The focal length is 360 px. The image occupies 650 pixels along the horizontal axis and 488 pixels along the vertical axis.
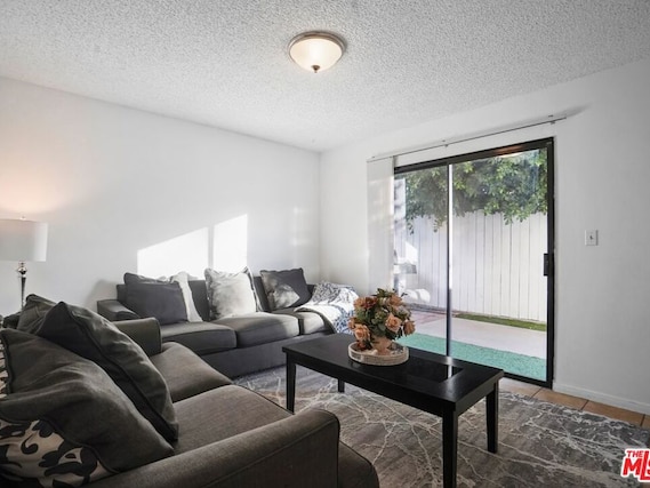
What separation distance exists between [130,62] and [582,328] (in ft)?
13.0

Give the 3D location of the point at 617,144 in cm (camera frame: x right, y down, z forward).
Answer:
(216, -74, 278)

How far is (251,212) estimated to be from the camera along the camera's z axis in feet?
14.4

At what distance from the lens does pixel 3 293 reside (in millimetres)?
2787

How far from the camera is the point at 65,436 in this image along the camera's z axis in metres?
0.74

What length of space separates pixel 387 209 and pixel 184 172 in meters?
2.30

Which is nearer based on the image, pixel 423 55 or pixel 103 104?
pixel 423 55

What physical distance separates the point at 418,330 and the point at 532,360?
45.6 inches

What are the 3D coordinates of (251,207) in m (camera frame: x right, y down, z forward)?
(-0.89, -0.44, 4.38)

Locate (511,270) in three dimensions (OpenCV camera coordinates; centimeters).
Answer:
(174, 25, 348)

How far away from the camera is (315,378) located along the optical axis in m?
3.10

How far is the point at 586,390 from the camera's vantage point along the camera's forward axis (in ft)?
9.50

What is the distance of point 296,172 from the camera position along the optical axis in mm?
4883

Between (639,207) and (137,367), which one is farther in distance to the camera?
(639,207)

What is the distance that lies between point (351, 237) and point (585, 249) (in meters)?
2.49

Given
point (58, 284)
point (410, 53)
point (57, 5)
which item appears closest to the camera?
point (57, 5)

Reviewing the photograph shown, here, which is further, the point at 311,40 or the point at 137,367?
the point at 311,40

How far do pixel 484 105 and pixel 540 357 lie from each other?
7.73ft

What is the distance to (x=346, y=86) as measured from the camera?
3.07 meters

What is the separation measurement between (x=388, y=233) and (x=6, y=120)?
3.70m

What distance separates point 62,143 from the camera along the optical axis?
3056mm

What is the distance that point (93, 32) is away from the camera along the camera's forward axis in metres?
2.24

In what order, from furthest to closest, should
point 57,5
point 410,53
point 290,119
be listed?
point 290,119 → point 410,53 → point 57,5
